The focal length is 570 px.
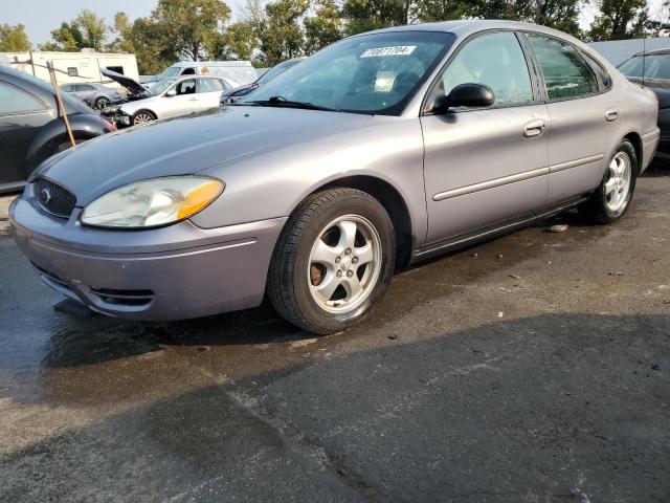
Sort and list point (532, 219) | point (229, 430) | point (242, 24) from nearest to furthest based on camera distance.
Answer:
point (229, 430) → point (532, 219) → point (242, 24)

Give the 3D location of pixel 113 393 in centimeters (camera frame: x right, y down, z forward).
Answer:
(-92, 59, 238)

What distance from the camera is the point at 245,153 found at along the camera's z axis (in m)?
2.55

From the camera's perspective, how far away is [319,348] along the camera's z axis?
2.73m

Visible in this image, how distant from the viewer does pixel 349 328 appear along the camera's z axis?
2.94m

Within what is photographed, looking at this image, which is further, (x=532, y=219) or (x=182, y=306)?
(x=532, y=219)

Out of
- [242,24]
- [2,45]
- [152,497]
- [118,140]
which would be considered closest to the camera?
[152,497]

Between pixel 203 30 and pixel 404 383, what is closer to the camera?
pixel 404 383

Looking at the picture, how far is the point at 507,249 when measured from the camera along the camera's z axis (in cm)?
421

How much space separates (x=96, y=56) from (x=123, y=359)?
43.8 m

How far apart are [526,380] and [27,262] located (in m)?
3.54

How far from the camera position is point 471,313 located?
310cm

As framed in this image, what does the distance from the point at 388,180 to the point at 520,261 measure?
60.6 inches

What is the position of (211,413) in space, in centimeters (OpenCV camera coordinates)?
(-48, 63, 221)

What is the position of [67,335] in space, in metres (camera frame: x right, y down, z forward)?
(-1.38, 0.44, 2.95)

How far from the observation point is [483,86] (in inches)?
119

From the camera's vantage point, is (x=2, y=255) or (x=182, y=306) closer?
(x=182, y=306)

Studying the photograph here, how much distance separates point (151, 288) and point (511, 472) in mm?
1540

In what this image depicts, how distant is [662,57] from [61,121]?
25.0 ft

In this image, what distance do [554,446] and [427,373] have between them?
639mm

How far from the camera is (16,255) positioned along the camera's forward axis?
4316mm

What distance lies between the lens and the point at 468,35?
3414 mm

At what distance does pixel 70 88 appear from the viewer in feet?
90.0
